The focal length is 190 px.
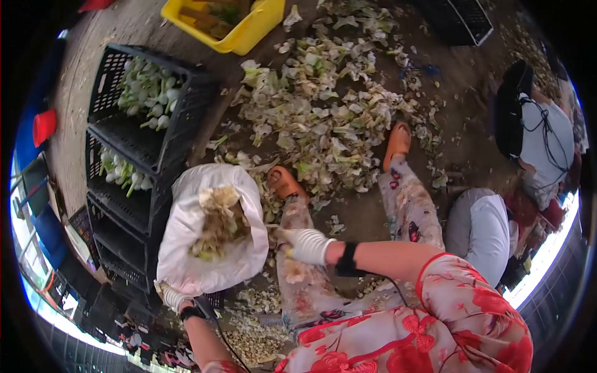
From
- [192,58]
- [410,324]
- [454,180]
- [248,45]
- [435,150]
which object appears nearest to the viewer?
[410,324]

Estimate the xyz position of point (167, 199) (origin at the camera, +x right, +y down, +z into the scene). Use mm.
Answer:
(-539, 9, 624)

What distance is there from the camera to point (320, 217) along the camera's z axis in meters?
0.993

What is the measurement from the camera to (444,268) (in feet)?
0.653

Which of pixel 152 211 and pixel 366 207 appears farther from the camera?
pixel 366 207

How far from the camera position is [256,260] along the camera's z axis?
1.858 feet

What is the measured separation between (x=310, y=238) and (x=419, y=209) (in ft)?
1.127

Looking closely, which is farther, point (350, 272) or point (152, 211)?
point (152, 211)

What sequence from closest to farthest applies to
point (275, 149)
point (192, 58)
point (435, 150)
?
1. point (192, 58)
2. point (275, 149)
3. point (435, 150)

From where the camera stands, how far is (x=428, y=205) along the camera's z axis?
19.16 inches

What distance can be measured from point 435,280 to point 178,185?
30.97 inches

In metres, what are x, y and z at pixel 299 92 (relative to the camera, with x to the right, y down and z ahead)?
(-0.012, -0.375, 0.611)

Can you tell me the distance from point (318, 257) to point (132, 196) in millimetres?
778

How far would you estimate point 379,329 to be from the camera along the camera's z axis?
0.585 feet

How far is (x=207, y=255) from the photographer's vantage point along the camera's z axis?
0.632 m

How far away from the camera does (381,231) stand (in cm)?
110.3

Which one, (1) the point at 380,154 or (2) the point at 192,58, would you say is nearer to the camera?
(2) the point at 192,58

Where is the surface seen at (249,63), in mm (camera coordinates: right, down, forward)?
(-171, -424, 481)

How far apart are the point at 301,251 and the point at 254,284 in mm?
1078

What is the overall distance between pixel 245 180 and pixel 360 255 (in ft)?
1.519

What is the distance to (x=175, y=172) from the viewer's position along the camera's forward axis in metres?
0.585

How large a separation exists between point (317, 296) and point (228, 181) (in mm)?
454

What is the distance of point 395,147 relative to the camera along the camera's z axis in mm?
748
